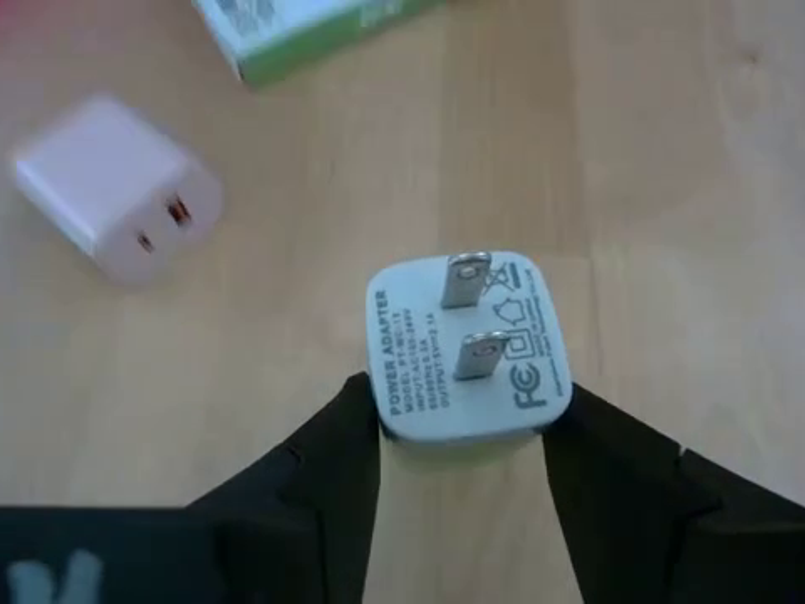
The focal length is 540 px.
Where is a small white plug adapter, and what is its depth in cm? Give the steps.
Pixel: (111, 178)
Endpoints: (55, 124), (181, 245)
Apparent size = √((181 - 55)² + (245 - 124)²) = 175 px
Actual size ≈ 5.1 cm
Distance = focal length × actual size / apparent size = 540 × 5.1 / 175 = 15.7 cm
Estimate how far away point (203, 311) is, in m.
0.16
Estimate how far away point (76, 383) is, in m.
0.15
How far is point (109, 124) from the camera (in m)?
0.16
